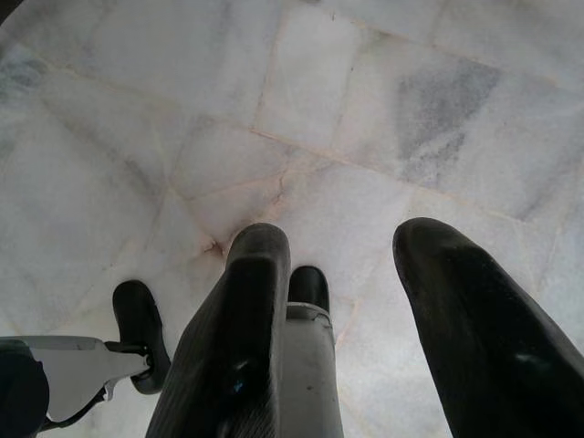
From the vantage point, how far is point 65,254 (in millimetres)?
660

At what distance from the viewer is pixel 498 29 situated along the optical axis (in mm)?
651

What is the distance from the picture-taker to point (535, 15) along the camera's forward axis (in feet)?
2.132

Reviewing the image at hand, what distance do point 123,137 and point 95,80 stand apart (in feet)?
0.408

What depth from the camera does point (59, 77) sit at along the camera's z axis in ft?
2.253

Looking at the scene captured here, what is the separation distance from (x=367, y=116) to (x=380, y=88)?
0.187ft

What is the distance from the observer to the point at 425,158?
64.0cm

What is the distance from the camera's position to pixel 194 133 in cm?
66.5

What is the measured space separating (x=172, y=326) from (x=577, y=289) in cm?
69.6

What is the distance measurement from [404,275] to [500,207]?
24.90 inches

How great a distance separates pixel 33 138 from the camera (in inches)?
26.77

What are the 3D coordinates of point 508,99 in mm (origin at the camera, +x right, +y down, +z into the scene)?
(382, -205, 641)

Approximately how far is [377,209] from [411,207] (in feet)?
0.197

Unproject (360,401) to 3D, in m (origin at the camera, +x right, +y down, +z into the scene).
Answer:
(0.117, 0.317, 0.617)

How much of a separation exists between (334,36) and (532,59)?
0.353 meters

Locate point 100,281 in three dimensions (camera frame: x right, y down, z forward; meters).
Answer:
(-0.344, 0.120, 0.654)

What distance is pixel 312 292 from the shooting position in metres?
0.600

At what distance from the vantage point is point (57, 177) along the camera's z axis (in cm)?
67.2
